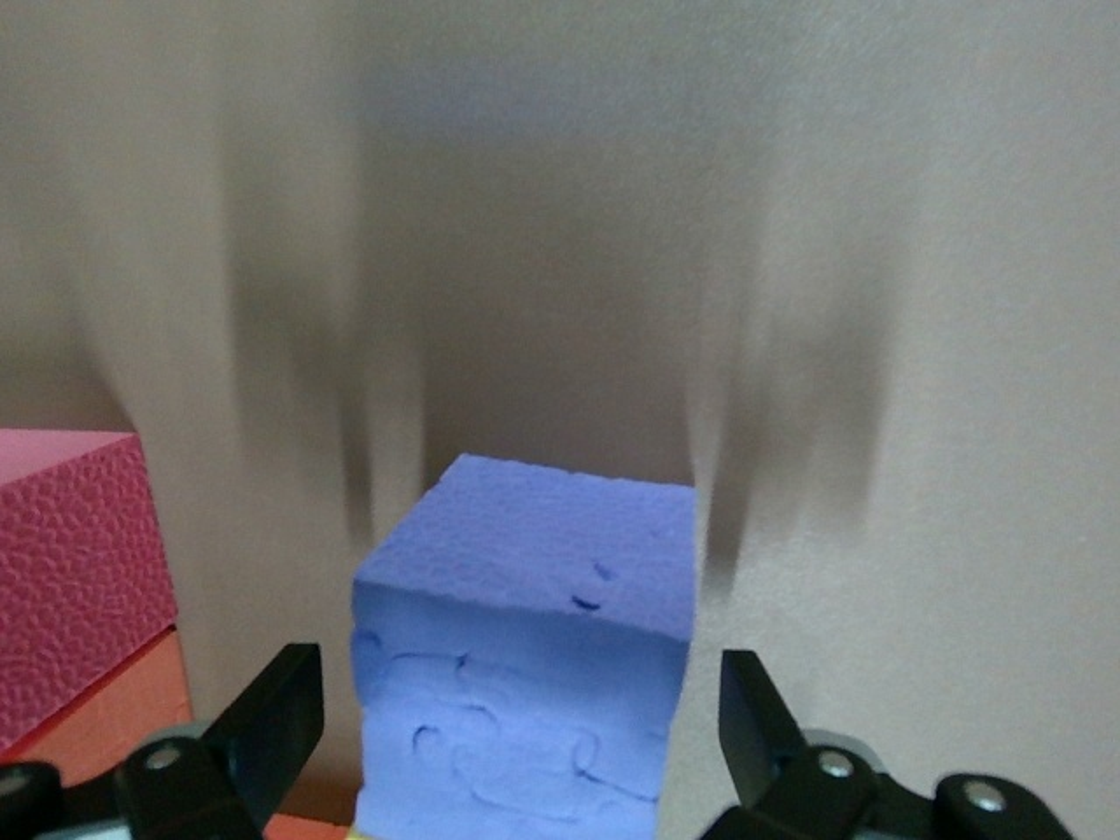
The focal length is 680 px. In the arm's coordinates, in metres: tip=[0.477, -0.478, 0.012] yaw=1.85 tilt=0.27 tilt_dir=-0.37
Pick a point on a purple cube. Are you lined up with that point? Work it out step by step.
Purple cube: at (520, 658)
Spot straight below the gripper: (522, 683)
Gap right in the picture ≈ 0.010 m
Gap up in the picture ≈ 0.037 m
Picture right, in the arm's axes = (cos(yaw), sin(yaw)) = (cos(1.85), sin(1.85)) = (-0.276, 0.961)
Picture up, in the arm's axes = (-sin(yaw), cos(yaw)) = (-0.961, -0.276)
Move = gap right × picture right + gap up × picture up = 0.010 × (-0.276, 0.961) + 0.037 × (-0.961, -0.276) = (-0.038, -0.001) m
Target = tip + move = (0.477, -0.478) + (-0.038, -0.001) = (0.439, -0.479) m
Distance to move = √((-0.038)² + (-0.001)²) = 0.038 m
Lined up (within 0.02 m)? 0.038 ≥ 0.02, so no
